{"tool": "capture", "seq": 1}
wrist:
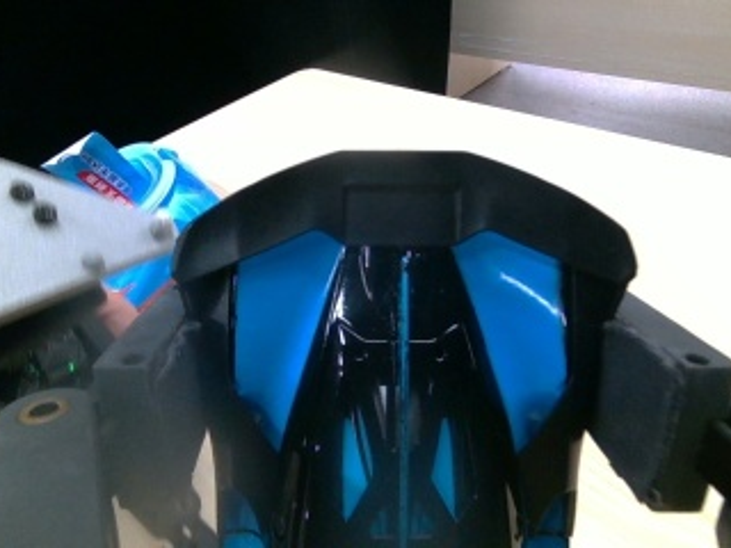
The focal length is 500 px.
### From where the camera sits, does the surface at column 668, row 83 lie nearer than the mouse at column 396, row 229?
no

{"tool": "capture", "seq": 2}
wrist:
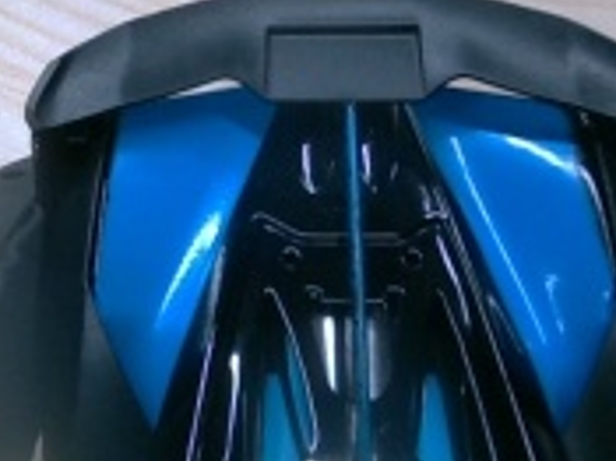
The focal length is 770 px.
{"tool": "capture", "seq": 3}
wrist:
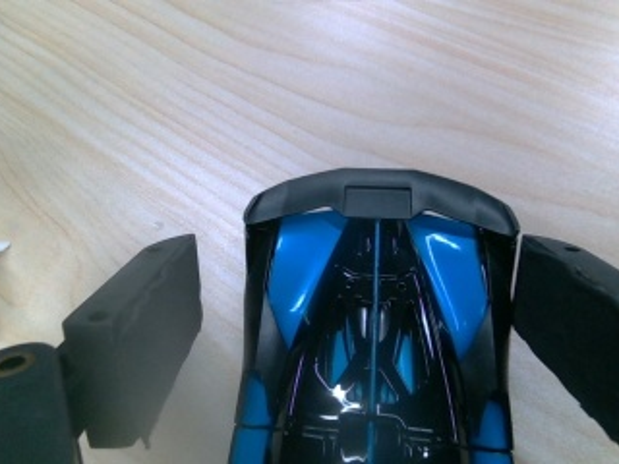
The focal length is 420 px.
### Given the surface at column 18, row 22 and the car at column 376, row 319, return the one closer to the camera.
the car at column 376, row 319

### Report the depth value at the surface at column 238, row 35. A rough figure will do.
186 millimeters

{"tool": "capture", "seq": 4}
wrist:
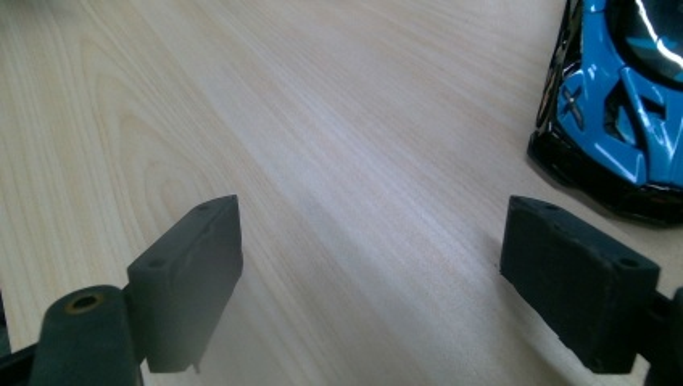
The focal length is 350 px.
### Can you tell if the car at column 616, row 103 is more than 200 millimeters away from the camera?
no

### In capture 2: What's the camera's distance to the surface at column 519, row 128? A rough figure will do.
76 millimeters

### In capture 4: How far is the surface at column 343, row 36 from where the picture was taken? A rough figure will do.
171 millimeters

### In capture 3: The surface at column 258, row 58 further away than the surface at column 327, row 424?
yes

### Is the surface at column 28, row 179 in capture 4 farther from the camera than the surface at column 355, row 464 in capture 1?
yes

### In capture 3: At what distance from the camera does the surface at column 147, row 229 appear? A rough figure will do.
148 millimeters

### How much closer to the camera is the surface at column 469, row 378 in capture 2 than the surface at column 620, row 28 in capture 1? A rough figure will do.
1302 millimeters

